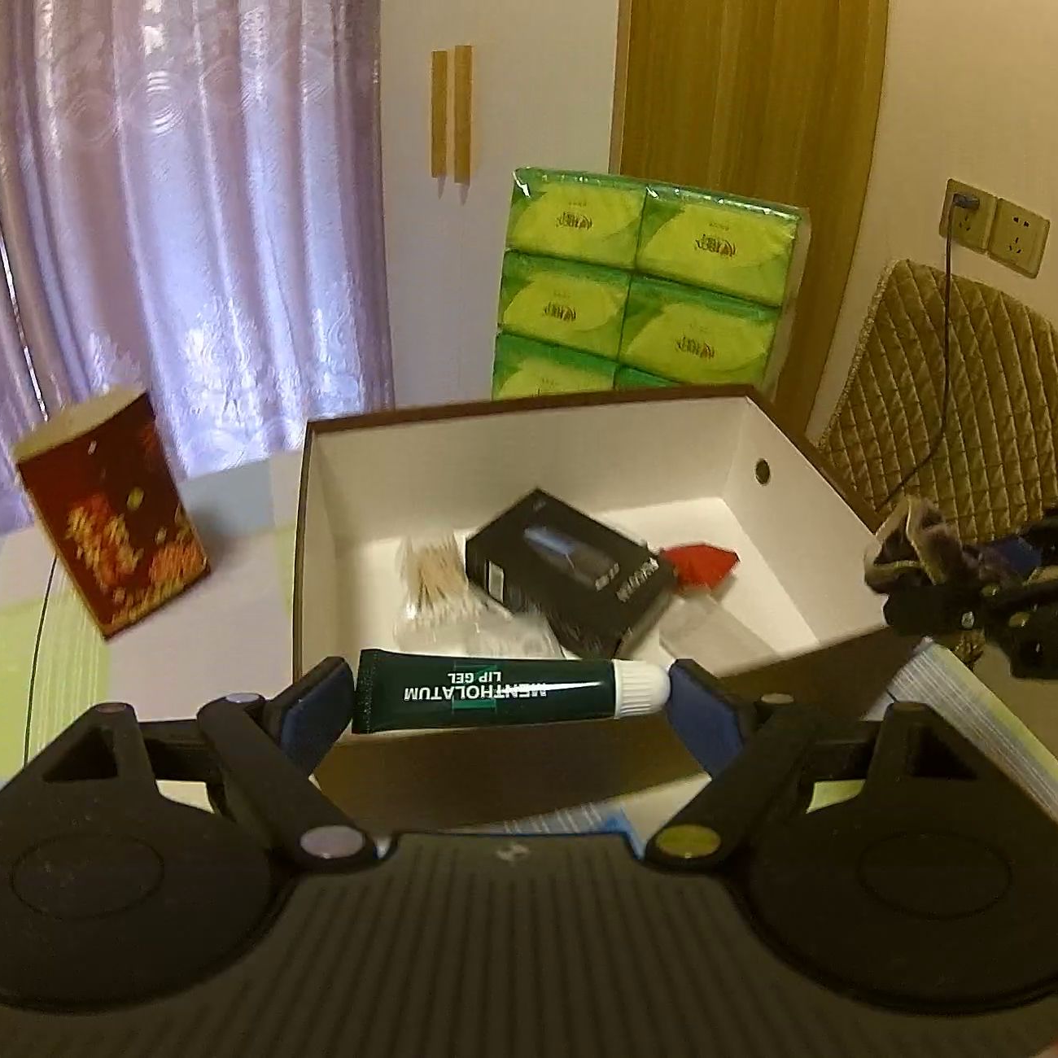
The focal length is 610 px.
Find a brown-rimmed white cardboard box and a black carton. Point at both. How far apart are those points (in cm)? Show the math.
Brown-rimmed white cardboard box: pixel (689, 465), depth ≈ 49.2 cm
Black carton: pixel (540, 556), depth ≈ 40.4 cm
Difference in the image plane ≈ 14.7 cm
Depth difference = 49.2 - 40.4 = 8.8 cm
Total distance = √(difference in the image plane² + depth difference²) = √(14.7² + 8.8²) = 17.1 cm
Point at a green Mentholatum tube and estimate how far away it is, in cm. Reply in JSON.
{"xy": [404, 692], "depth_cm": 14.4}
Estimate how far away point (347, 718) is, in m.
0.133
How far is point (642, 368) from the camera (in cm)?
51.8
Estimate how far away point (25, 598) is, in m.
0.395
